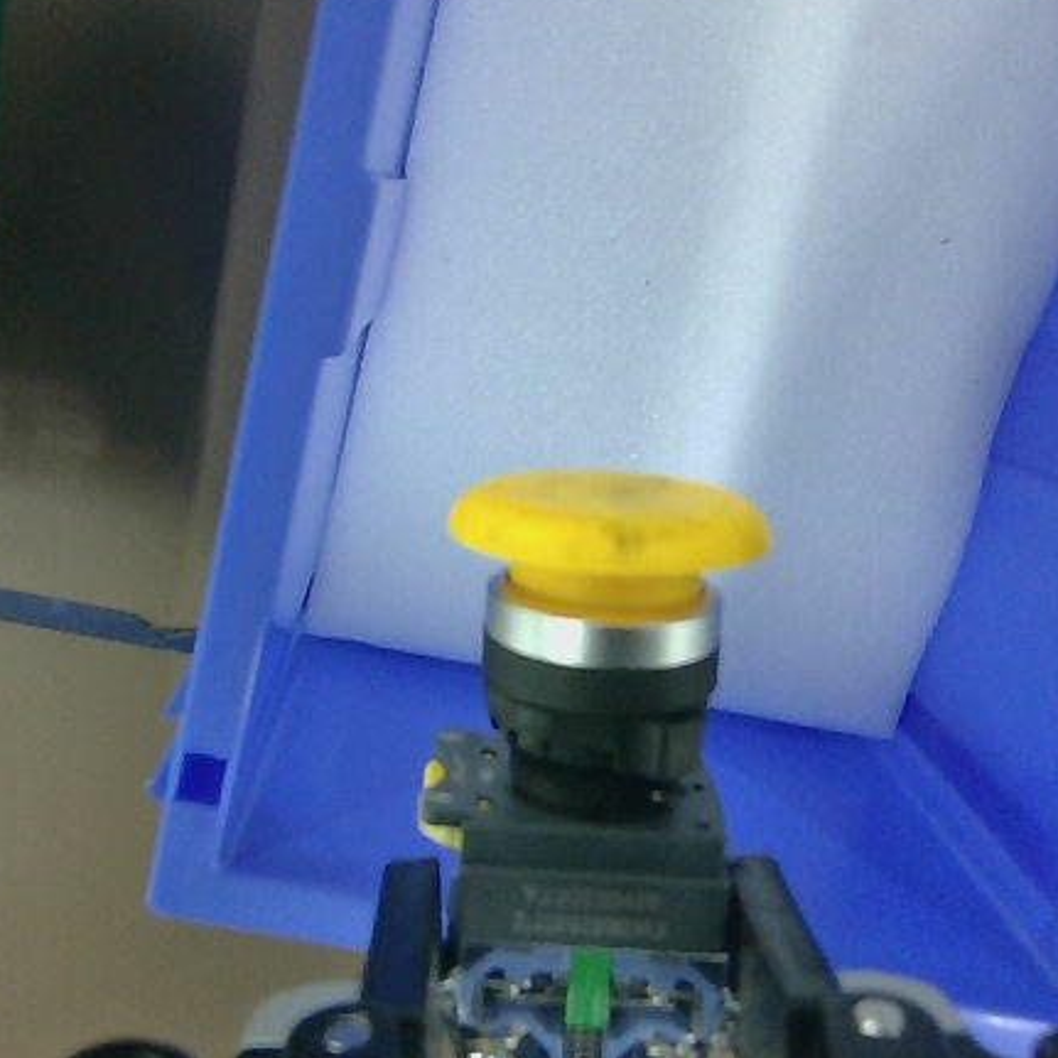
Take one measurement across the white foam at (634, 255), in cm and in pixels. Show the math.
Real size ≈ 16.9 cm
Edge pixels: (406, 205), (1025, 341)
Apparent size = √((1025 − 406)² + (341 − 205)²) = 634 px
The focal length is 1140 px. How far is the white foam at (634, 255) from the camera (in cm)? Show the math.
Depth = focal length × real size / apparent size = 1140 × 16.9 / 634 = 30.4 cm
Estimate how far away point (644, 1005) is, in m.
0.141
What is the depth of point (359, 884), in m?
0.233
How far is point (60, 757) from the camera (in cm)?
35.6
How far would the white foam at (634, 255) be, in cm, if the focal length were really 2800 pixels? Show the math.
Depth = focal length × real size / apparent size = 2800 × 16.9 / 634 = 74.6 cm
